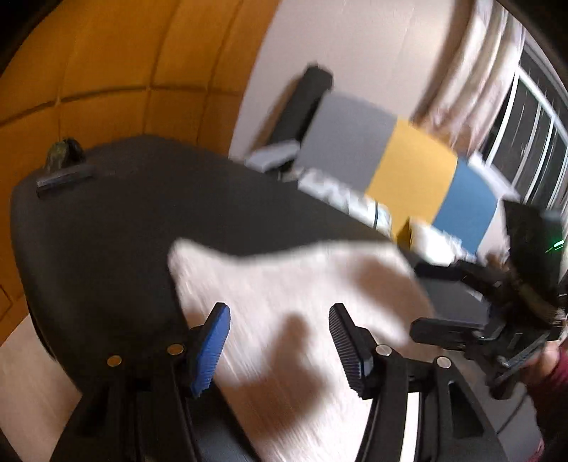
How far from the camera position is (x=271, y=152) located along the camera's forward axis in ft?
2.822

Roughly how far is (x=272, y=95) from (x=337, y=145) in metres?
0.593

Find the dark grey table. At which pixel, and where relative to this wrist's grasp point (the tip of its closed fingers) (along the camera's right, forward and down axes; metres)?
(107, 231), offset (-0.259, 0.126, -0.060)

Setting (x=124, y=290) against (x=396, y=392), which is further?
(x=124, y=290)

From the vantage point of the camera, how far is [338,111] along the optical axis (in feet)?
3.012

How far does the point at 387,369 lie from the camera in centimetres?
7.0

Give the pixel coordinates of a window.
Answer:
(533, 135)

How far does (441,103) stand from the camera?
2.430ft

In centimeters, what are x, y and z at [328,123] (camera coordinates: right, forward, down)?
(24.5, 94.2, -62.1)

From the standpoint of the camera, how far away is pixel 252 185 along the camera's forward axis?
19.30 inches

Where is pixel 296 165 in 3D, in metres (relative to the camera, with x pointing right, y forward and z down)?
(0.088, 1.028, -0.411)

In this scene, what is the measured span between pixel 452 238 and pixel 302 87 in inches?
44.83

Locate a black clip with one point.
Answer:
(64, 174)

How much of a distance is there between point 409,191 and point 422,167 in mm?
147

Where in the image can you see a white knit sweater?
(302, 284)

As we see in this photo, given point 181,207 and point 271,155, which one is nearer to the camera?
point 181,207

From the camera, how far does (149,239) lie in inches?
11.03

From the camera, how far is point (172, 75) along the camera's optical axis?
2.145ft

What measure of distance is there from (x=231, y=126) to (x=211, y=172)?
39.46 inches

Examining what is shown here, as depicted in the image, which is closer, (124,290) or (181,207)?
(124,290)

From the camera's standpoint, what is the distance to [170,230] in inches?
12.16
